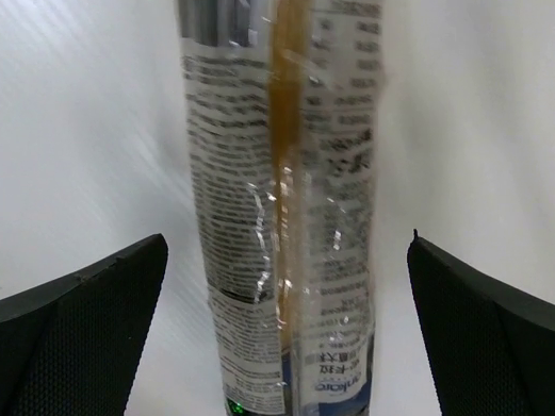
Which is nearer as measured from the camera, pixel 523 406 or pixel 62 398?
pixel 523 406

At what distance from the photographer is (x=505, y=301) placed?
0.282ft

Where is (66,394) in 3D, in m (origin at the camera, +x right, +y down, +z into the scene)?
(-0.045, 0.040, 0.093)

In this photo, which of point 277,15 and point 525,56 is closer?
point 277,15

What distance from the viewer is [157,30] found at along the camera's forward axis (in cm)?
14.2

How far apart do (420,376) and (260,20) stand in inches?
8.93

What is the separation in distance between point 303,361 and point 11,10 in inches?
6.80

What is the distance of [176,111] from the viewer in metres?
0.16

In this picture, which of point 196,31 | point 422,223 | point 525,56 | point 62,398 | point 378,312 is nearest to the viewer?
point 62,398

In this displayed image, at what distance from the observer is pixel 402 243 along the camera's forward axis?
19.5 centimetres

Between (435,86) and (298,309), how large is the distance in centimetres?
10.3

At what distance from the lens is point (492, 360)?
8.2 centimetres

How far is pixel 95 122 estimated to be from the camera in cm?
15.9

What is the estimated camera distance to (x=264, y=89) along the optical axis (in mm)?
122

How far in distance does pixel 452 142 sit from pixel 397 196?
0.03 metres

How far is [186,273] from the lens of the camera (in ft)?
0.66

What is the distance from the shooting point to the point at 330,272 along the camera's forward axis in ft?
0.55

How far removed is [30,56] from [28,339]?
108 mm

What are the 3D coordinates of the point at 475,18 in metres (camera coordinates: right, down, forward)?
(0.071, -0.068, 0.142)

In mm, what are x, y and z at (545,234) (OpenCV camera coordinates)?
(132, 13, 197)

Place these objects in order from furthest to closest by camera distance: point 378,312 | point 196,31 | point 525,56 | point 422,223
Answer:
point 378,312 → point 422,223 → point 525,56 → point 196,31

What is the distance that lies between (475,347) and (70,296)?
0.09 meters

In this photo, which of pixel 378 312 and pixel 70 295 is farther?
pixel 378 312
